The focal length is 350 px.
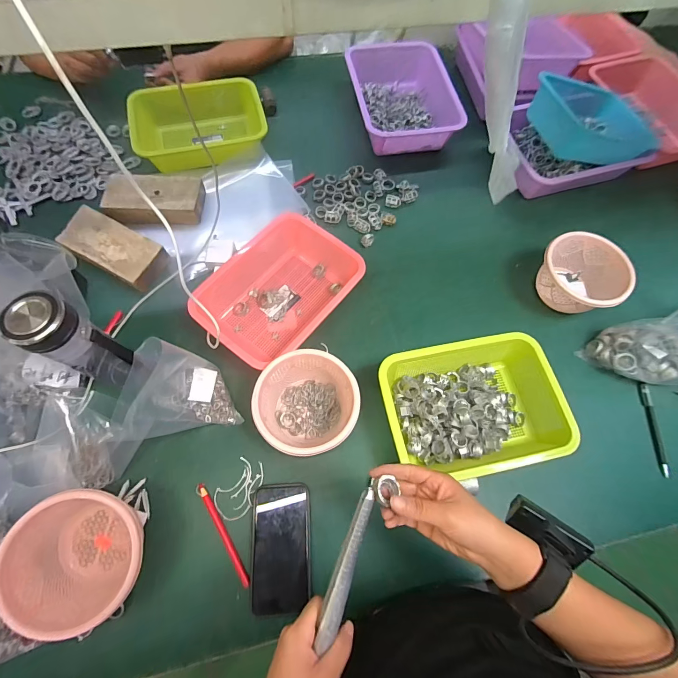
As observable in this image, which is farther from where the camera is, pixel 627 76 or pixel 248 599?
pixel 627 76

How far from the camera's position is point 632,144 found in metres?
0.691

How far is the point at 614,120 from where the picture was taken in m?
0.739

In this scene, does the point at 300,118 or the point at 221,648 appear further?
the point at 300,118

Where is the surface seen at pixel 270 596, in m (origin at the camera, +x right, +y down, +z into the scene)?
(-0.091, 0.339, 0.453)

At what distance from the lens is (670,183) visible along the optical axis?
0.791 m

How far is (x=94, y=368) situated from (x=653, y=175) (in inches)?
48.84

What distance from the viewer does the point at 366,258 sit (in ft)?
2.252

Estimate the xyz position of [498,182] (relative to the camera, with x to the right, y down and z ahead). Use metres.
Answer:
(0.148, -0.145, 0.321)

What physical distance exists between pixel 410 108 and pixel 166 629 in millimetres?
1065

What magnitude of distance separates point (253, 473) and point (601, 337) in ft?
2.071

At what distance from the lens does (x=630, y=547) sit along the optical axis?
1.125 m

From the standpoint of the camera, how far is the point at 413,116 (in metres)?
0.802

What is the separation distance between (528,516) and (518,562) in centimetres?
5.2

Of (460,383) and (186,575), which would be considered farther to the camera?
(460,383)

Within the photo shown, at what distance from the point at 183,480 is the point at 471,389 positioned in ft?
1.551

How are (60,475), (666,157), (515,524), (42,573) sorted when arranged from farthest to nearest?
(666,157), (60,475), (42,573), (515,524)

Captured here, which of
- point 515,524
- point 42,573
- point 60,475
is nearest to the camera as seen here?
point 515,524

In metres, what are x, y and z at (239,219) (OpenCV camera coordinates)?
(-0.206, -0.248, 0.713)

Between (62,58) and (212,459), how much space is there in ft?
2.689

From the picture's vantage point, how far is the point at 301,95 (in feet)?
2.884

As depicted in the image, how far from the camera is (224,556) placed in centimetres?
47.4

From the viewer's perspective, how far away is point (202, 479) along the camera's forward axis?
1.709ft
